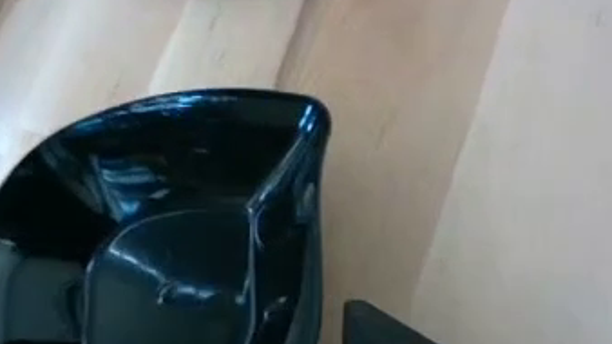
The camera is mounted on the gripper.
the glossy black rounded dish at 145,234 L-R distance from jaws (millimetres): left by 34
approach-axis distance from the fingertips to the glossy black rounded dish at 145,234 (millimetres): 40
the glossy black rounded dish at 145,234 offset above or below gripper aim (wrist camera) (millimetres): up by 2
